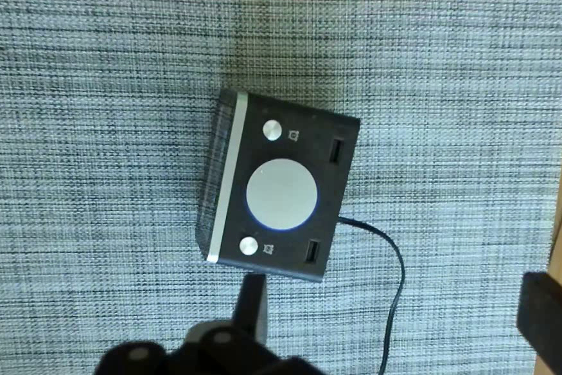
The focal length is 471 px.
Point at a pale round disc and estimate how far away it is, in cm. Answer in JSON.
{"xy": [281, 194], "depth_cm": 26.2}
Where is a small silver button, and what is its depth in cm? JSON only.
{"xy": [272, 130], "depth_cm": 25.6}
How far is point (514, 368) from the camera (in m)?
0.384
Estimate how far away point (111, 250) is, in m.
0.330
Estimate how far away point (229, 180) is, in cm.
26.0
